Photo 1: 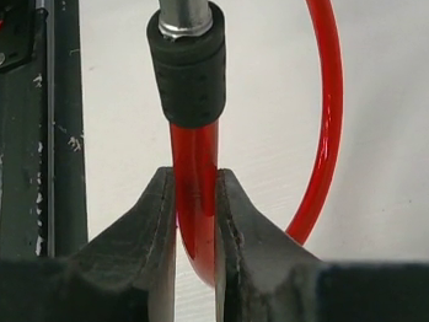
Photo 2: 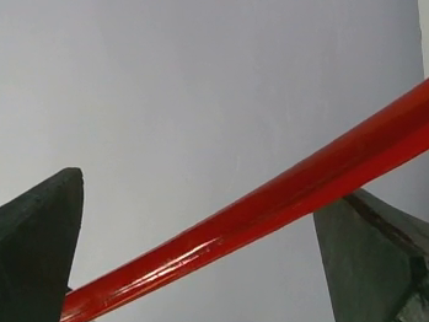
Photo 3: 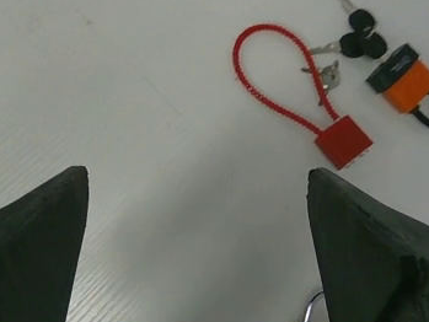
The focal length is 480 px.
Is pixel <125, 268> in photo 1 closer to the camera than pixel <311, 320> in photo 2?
yes

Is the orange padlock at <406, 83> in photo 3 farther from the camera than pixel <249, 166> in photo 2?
no

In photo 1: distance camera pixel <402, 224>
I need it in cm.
about 32.0 cm

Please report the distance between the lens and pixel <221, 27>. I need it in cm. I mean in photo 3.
about 39.9 cm

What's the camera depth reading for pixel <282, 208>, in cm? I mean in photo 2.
about 11.7 cm

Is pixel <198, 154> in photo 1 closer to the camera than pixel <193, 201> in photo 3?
yes

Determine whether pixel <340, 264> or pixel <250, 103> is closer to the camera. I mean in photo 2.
pixel <340, 264>

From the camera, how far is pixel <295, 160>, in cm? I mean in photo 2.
about 85.2 cm

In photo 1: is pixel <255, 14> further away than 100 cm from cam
no

